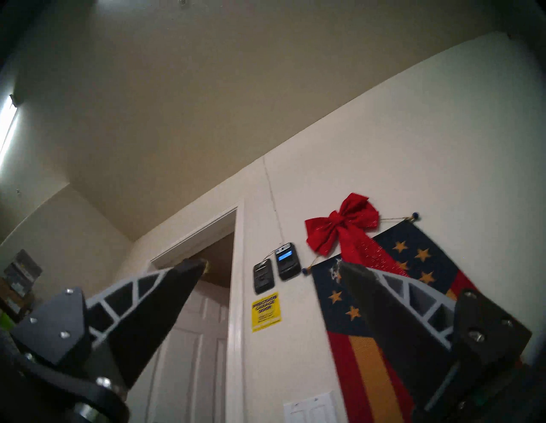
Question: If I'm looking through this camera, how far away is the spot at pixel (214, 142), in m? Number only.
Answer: 1.666

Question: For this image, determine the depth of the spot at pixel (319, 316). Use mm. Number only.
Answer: 515

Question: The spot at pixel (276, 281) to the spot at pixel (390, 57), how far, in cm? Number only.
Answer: 178.4

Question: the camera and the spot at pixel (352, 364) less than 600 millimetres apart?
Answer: yes

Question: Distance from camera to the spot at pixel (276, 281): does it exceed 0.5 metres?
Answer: yes

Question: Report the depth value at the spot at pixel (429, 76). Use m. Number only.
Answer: 1.123

